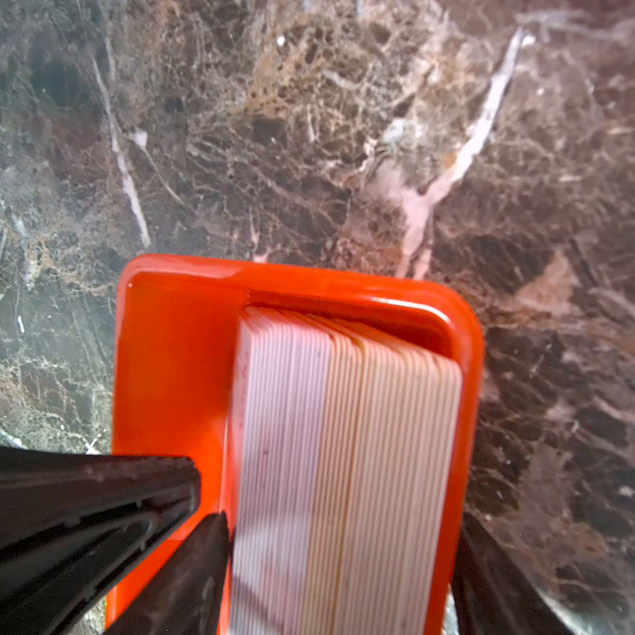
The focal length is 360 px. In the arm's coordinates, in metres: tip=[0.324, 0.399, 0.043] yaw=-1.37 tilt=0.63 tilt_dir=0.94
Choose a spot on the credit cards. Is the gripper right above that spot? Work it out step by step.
Credit cards: at (342, 440)
Where the gripper would land: (330, 534)
Offset right in the image ≈ 0.011 m
Offset up in the image ≈ 0.029 m
Image right, in the arm's axes = (cos(yaw), sin(yaw)) = (cos(-1.37), sin(-1.37)) = (0.199, -0.980)
Image up, in the arm's axes = (-sin(yaw), cos(yaw)) = (0.980, 0.199)
Move = offset right × image right + offset up × image up = 0.011 × (0.199, -0.980) + 0.029 × (0.980, 0.199) = (0.031, -0.005) m
New position = tip + move = (0.324, 0.399) + (0.031, -0.005) = (0.355, 0.394) m
Distance to move = √(0.031² + (-0.005)²) = 0.031 m
Lined up (within 0.02 m)? 0.031 ≥ 0.02, so no
